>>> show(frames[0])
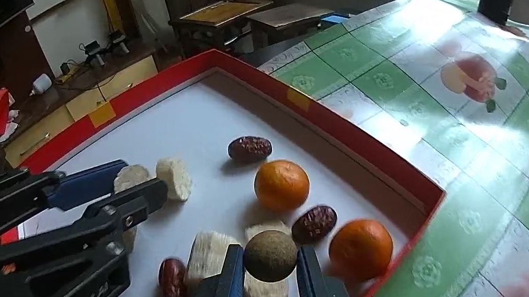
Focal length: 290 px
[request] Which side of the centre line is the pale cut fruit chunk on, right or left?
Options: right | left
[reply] left
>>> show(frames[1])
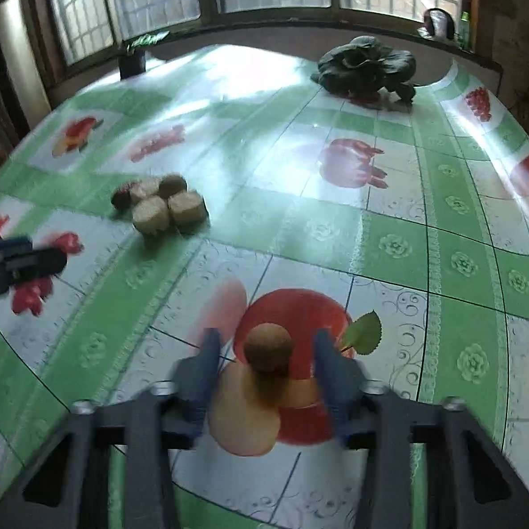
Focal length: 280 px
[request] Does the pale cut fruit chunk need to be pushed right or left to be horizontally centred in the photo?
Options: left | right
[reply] right
